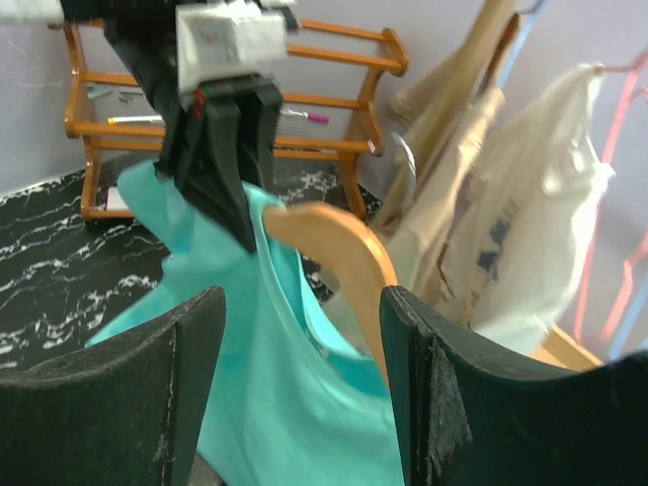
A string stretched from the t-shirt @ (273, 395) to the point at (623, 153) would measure 578 mm.
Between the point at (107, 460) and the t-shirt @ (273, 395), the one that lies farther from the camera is the t-shirt @ (273, 395).
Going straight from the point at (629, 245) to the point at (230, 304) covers 609 mm.
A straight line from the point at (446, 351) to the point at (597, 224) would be 680 mm long.
